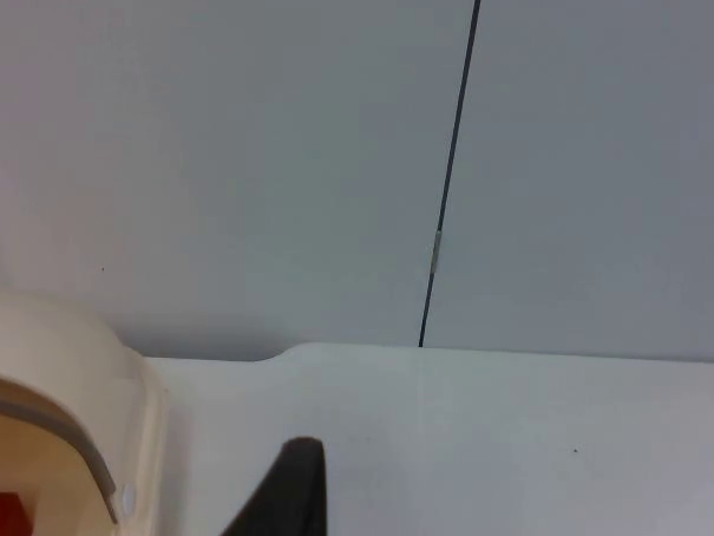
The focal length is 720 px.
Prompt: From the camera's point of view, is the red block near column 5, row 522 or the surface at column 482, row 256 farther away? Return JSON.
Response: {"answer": "surface at column 482, row 256"}

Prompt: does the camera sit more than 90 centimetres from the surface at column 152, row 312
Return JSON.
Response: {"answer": false}

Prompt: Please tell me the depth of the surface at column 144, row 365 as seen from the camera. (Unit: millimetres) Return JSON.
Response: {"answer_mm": 480}

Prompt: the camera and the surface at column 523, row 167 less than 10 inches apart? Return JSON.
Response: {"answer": false}

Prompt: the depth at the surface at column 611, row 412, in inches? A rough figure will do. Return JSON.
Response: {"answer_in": 25}

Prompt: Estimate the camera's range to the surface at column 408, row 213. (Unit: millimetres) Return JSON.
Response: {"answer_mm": 584}

